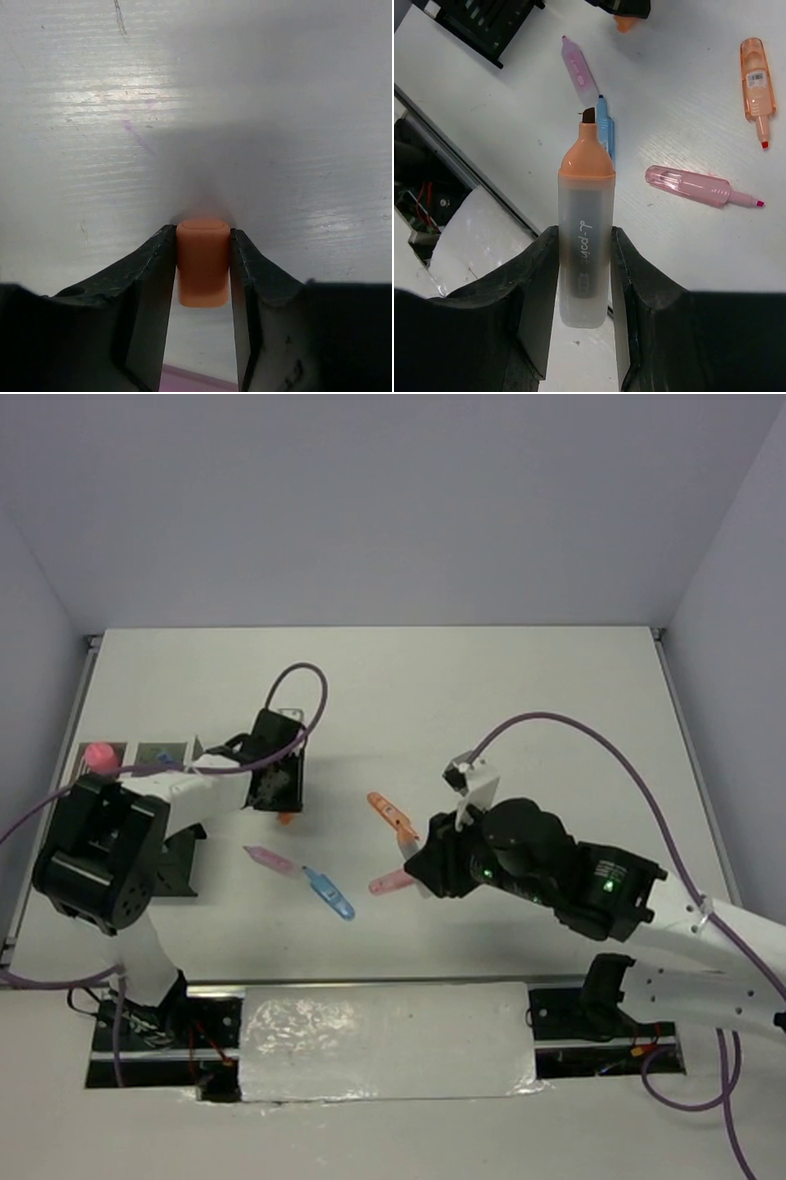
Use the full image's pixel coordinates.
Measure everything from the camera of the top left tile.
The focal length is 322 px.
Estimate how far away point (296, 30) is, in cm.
12.5
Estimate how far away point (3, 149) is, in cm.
13.7
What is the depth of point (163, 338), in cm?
11.6
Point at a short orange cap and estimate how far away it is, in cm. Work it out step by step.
Location: (203, 261)
Endpoints: (203, 218), (203, 307)
Size in the image = 307 - 218 = 89 px
Physical size ≈ 4.0 cm
Distance = focal length * physical size / size in the image = 322 * 4.0 / 89 = 14.5 cm
